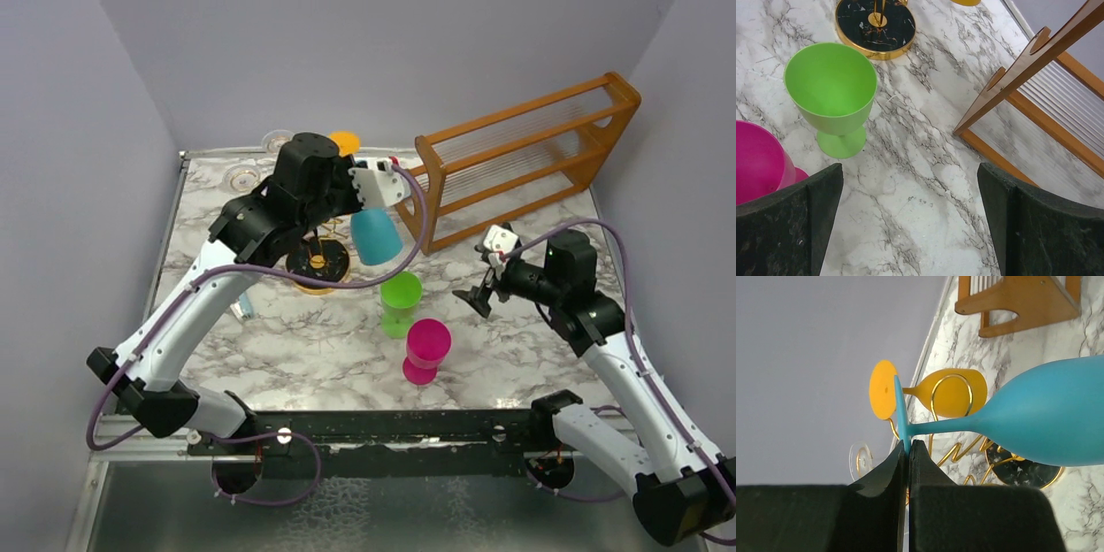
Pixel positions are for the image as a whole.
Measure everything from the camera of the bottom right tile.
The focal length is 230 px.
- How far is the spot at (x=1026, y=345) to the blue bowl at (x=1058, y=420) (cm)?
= 38.1
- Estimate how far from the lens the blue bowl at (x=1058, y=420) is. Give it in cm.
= 13.2
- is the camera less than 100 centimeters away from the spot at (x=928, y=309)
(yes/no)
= yes
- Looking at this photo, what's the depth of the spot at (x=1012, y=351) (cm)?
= 47.8
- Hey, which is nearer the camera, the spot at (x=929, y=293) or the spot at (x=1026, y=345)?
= spot at (x=1026, y=345)
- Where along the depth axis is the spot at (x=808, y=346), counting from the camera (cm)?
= 49.7
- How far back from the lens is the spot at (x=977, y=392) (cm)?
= 35.0
